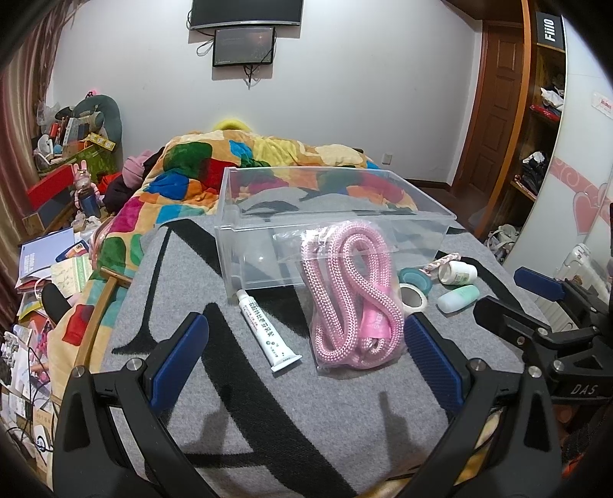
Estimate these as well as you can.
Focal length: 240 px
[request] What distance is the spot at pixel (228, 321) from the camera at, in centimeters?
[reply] Roughly 19.0cm.
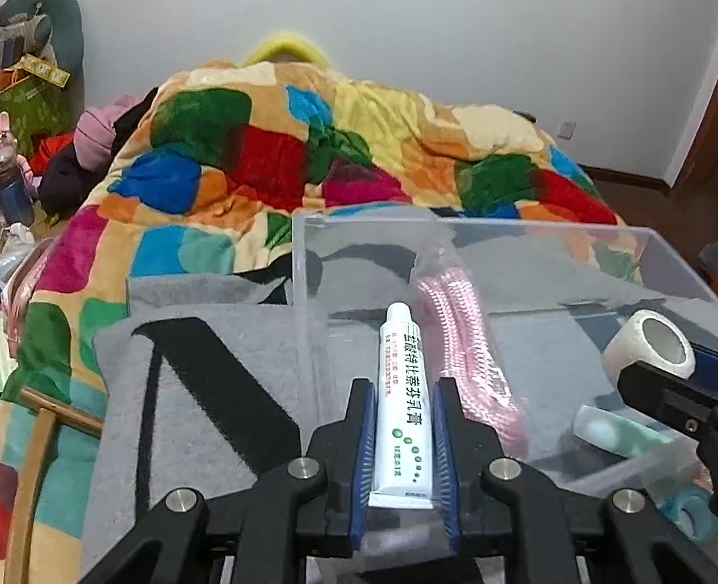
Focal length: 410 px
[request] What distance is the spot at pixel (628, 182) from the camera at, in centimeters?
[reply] Roughly 191.3cm.
